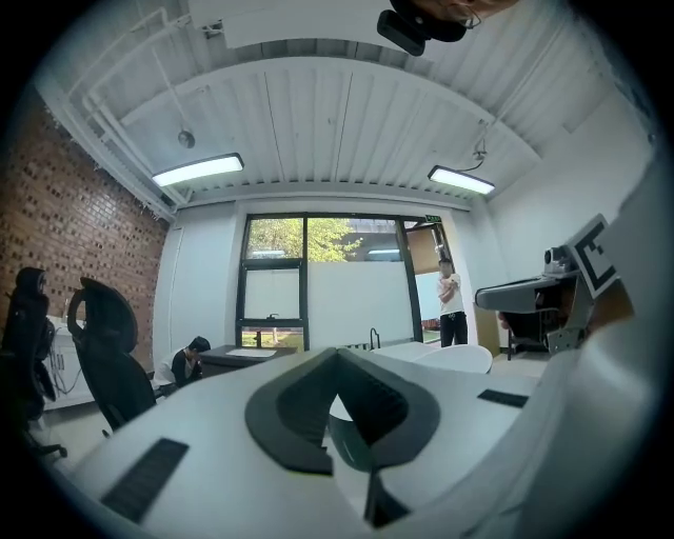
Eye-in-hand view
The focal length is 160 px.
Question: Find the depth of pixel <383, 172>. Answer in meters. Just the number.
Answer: 2.406

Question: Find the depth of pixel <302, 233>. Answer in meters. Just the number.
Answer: 2.800

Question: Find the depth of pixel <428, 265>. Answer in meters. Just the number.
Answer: 3.122

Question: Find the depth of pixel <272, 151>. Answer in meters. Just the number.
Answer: 1.855

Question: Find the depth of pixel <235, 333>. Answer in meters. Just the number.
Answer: 2.099

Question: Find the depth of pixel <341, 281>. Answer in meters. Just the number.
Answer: 2.668

